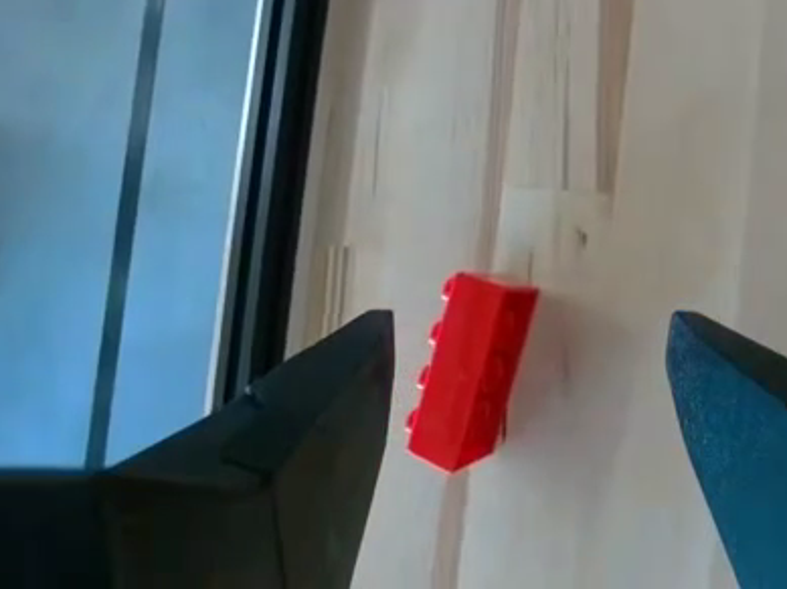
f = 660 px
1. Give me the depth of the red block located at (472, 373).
Close to 21.4 cm.
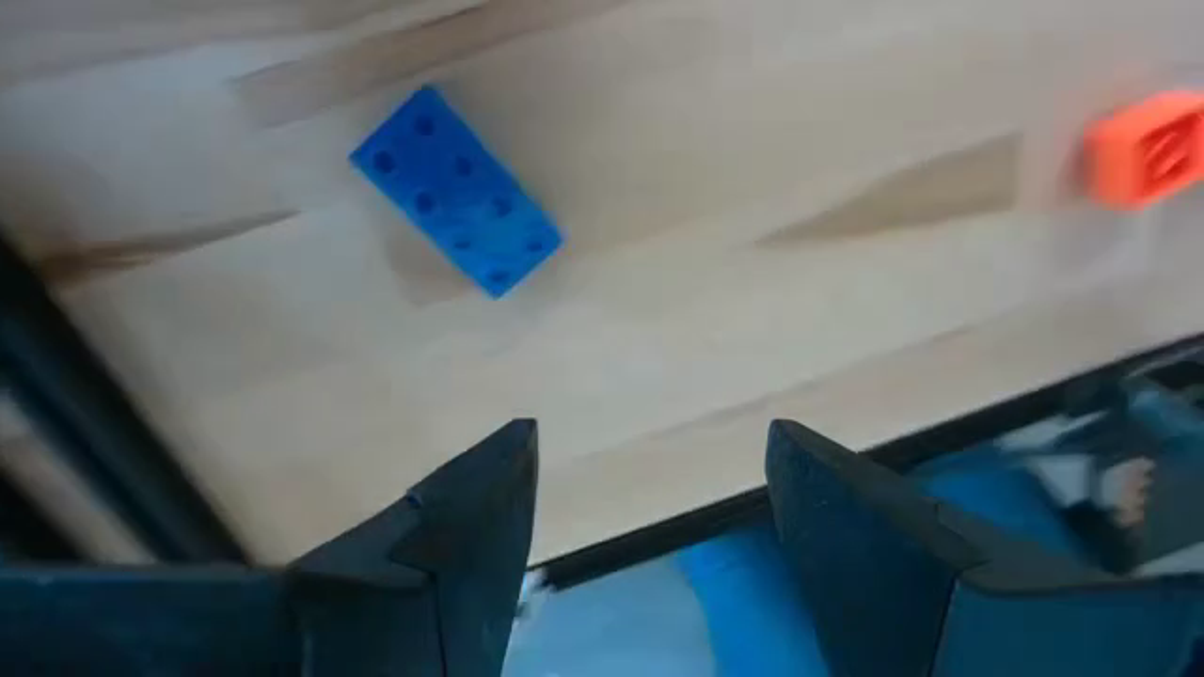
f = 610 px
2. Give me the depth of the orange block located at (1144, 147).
Close to 23.2 cm.
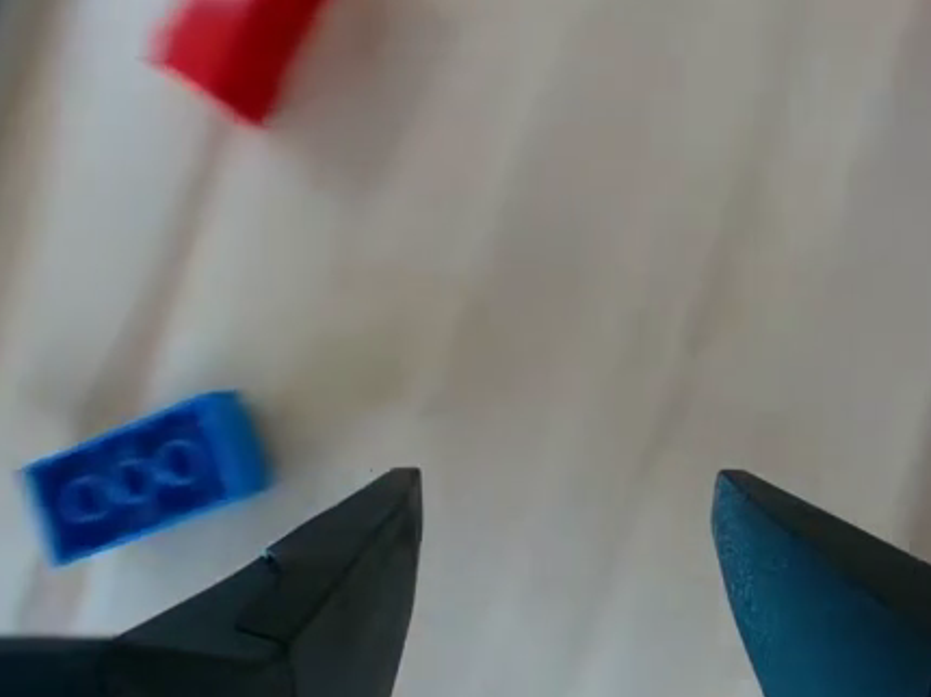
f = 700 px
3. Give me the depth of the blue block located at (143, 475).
Close to 20.5 cm.
